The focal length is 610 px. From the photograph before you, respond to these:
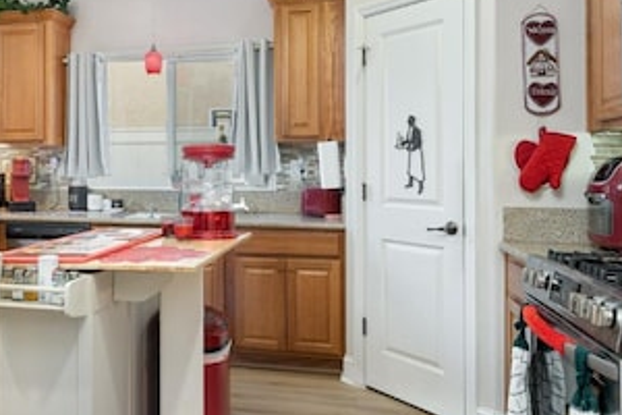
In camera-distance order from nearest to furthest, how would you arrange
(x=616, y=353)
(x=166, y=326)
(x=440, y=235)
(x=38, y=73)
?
(x=616, y=353)
(x=166, y=326)
(x=440, y=235)
(x=38, y=73)

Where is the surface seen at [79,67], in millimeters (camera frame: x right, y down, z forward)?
(-1808, -1095, 4482)

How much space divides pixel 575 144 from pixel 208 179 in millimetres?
1667

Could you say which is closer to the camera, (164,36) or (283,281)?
(283,281)

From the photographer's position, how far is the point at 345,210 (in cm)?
385

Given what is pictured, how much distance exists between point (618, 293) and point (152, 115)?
359 centimetres

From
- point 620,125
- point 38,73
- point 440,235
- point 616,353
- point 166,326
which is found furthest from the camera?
point 38,73

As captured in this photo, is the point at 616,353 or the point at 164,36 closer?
the point at 616,353

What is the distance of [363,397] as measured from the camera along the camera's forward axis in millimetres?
3579

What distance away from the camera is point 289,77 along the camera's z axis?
415cm

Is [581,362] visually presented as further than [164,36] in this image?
No

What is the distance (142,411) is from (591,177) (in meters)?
2.18

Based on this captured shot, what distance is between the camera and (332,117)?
412 centimetres

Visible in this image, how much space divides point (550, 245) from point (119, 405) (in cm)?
199

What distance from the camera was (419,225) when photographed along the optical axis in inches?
134

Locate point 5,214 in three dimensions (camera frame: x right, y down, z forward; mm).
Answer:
(-2191, 56, 4058)

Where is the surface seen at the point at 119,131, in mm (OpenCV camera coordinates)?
(-1512, -595, 4580)

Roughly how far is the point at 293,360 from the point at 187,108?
6.53 feet

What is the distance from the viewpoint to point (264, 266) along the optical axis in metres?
3.86

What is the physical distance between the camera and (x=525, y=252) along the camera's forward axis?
2683 mm

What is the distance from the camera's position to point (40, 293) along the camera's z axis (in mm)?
1803

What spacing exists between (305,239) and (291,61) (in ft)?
4.02

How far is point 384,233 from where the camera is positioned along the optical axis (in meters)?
3.58
